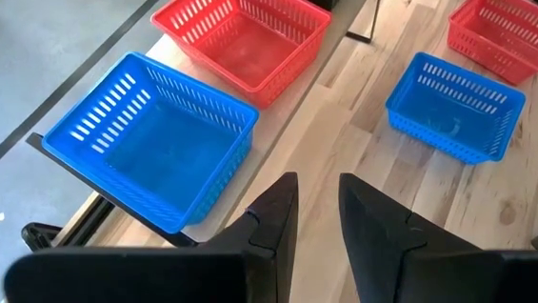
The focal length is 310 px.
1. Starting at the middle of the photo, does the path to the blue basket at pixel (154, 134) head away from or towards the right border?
away from
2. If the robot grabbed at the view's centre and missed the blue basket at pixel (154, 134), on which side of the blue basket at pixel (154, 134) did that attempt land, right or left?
right
